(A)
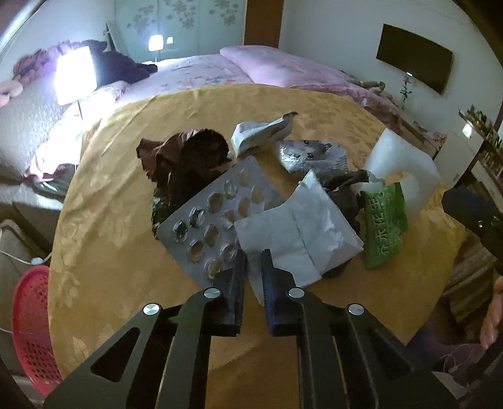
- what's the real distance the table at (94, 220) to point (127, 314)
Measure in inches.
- 4 inches
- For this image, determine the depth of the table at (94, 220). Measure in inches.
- 5 inches
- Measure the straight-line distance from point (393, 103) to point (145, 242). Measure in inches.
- 92 inches
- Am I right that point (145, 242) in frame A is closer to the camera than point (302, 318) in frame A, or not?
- No
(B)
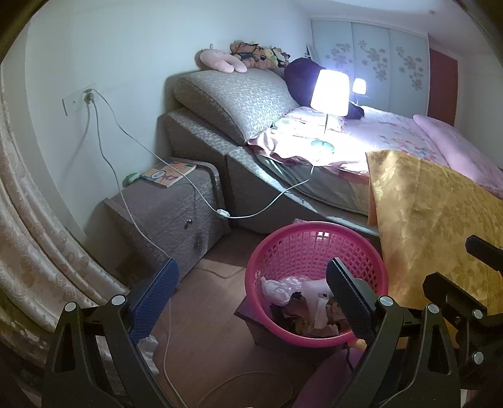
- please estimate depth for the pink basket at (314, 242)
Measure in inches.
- 13 inches
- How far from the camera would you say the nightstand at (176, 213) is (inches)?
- 28 inches
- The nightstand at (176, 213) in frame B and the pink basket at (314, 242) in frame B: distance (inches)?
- 22 inches
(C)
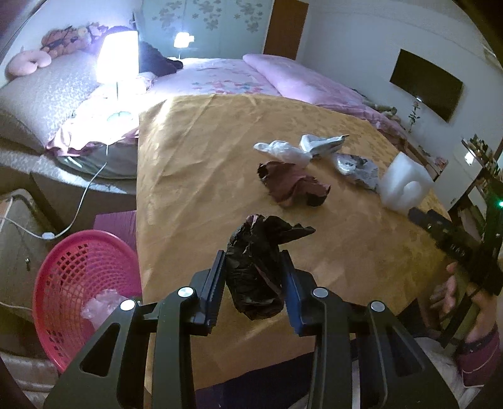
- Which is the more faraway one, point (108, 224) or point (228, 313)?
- Point (108, 224)
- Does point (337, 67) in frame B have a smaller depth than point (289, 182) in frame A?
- No
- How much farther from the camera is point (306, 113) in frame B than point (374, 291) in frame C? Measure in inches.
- 37 inches
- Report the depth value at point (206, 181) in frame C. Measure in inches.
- 8 inches
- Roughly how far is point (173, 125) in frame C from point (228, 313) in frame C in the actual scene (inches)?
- 11 inches
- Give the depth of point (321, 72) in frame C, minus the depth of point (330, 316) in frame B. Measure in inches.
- 99 inches
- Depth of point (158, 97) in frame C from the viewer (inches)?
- 28 inches
